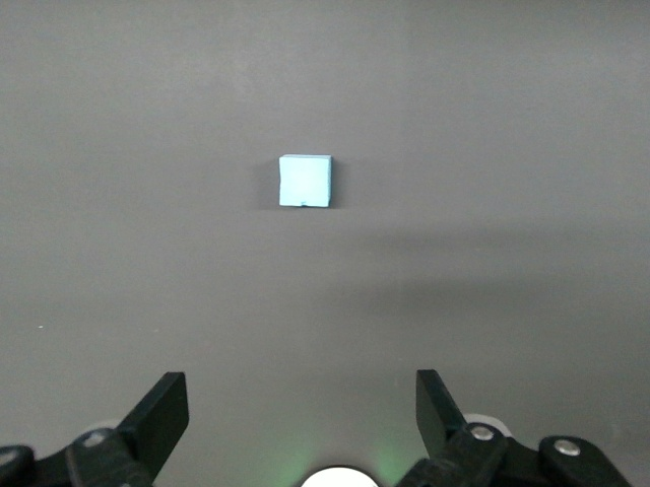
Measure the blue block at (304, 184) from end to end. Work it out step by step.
Real span ≈ 6.4 cm
Opposite edges: (304, 205), (305, 155)
Span in pixels = √((305 − 304)² + (205 − 155)²) = 50 px
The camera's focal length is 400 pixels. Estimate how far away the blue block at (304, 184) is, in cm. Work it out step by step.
Distance from the camera = focal length × real span / span in pixels = 400 × 6.4 / 50 = 51.2 cm
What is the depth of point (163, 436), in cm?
12.9
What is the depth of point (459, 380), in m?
0.620
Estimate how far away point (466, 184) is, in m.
0.538
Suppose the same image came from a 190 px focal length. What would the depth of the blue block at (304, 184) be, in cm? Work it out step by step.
Distance from the camera = focal length × real span / span in pixels = 190 × 6.4 / 50 = 24.3 cm
